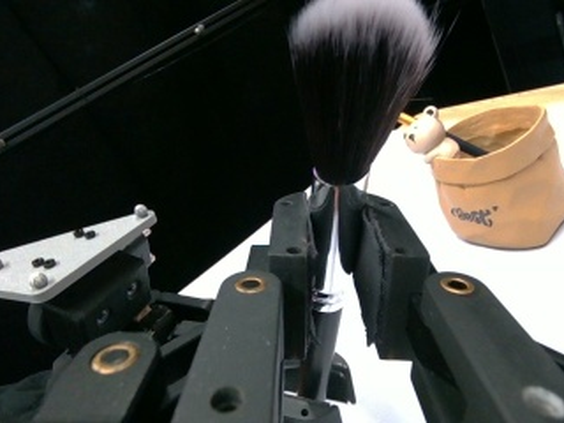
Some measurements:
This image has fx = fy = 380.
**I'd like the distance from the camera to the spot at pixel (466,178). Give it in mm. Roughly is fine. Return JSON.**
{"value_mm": 238}

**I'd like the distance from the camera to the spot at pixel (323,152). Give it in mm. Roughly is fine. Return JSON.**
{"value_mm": 77}

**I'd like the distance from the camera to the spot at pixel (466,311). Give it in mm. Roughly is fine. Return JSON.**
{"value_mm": 61}

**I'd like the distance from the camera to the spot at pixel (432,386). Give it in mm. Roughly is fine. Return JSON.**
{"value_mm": 67}

